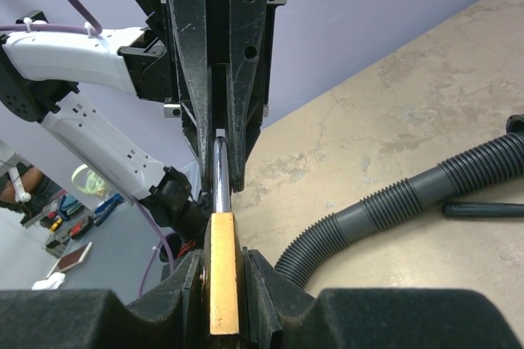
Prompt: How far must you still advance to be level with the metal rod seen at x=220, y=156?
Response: Something like 51 mm.

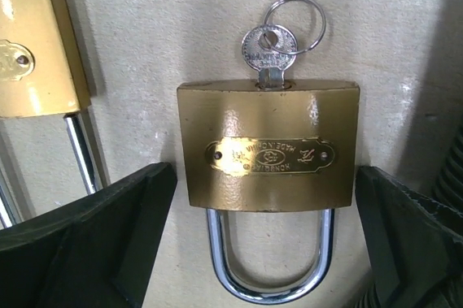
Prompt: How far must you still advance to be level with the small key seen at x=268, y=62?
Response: Something like 22 mm.

